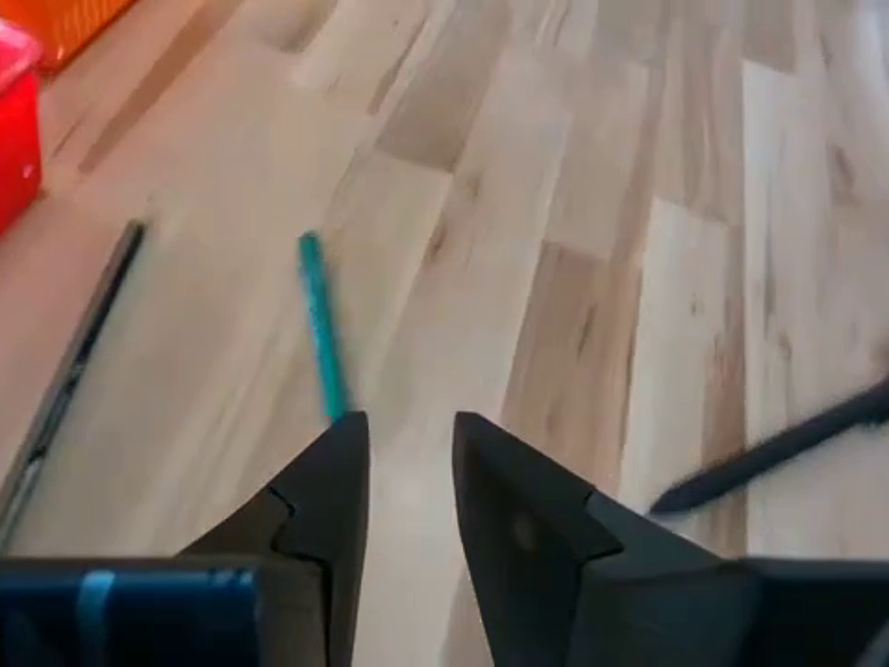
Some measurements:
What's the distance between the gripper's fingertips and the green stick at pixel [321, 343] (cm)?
10.7
